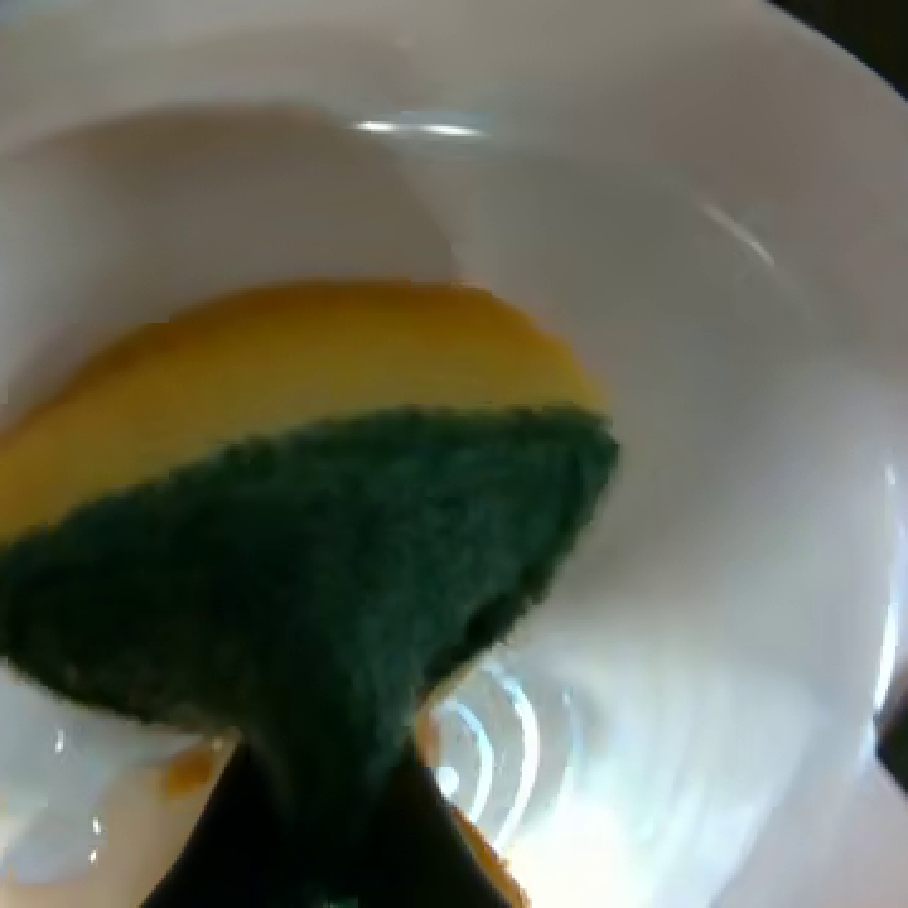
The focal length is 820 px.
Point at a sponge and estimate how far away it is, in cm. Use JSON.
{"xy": [248, 541], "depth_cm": 7.6}
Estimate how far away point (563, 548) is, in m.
0.103
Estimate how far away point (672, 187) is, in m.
0.094
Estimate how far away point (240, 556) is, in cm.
7.6
